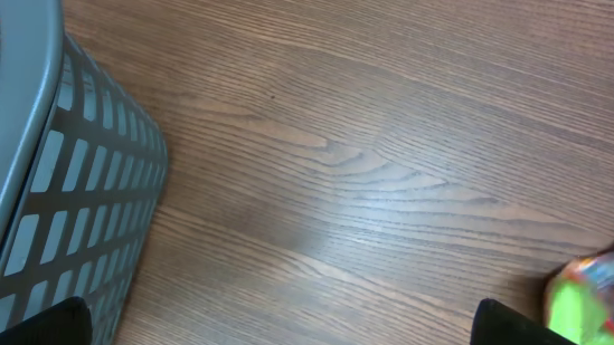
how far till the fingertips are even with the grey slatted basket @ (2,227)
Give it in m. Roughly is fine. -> 0.04 m.
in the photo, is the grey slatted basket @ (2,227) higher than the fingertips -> Yes.
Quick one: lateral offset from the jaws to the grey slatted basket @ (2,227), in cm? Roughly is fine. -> Left by 10 cm.
